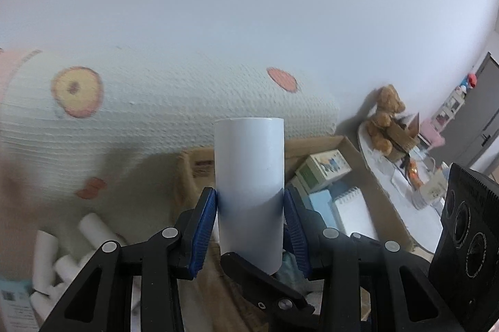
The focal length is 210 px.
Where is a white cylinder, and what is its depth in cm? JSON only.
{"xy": [249, 147], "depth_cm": 10.8}
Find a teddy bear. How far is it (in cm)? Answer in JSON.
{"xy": [390, 105], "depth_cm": 66.8}
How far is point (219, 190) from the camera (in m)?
0.115
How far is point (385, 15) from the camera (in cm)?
40.3
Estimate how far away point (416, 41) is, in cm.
56.3
